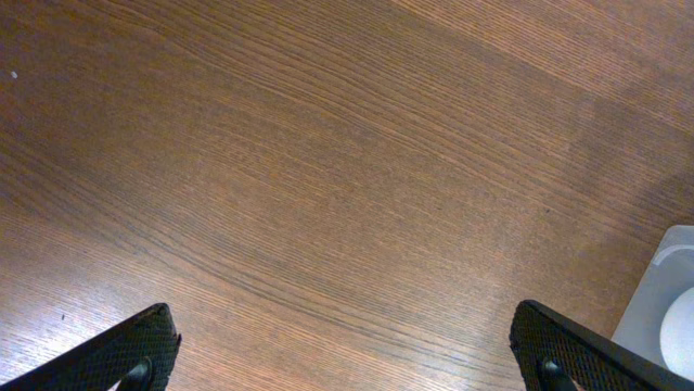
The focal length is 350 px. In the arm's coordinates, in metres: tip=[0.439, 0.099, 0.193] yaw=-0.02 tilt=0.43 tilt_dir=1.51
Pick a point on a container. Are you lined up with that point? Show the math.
Container: pixel (664, 304)
Going straight down, the gripper lands at: (341, 230)
Error right in the image: about 0.281 m
Error up in the image: about -0.062 m
Image right, in the arm's axes = (cos(yaw), sin(yaw)) = (cos(-0.02), sin(-0.02)) = (1.000, -0.020)
Image up, in the arm's axes = (-sin(yaw), cos(yaw)) = (0.020, 1.000)
Move = error right * image right + error up * image up = 0.281 * (1.000, -0.020) + (-0.062) * (0.020, 1.000) = (0.280, -0.068) m
Target = tip + move = (0.439, 0.099) + (0.280, -0.068) = (0.719, 0.031) m
Distance to move = sqrt(0.280^2 + (-0.068)^2) = 0.288 m
Lined up (within 0.02 m)? 0.288 >= 0.02, so no
